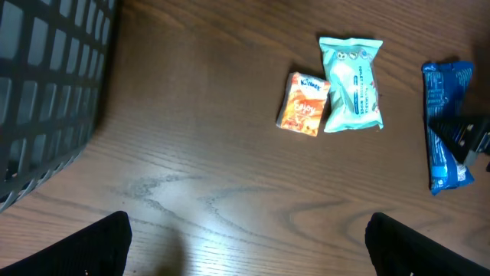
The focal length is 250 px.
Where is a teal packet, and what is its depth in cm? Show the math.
Location: (349, 54)
Edges: (350, 38), (351, 128)
Size in pixels = sqrt((351 - 350)**2 + (128 - 38)**2) = 90 px
Actual size ~ 11.8 cm
Distance = focal length * actual size / size in pixels = 250 * 11.8 / 90 = 32.8 cm
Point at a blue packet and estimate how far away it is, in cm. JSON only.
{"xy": [446, 77], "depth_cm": 35.6}
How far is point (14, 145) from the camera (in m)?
0.141
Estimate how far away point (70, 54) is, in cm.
18.1
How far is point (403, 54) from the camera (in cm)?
36.0
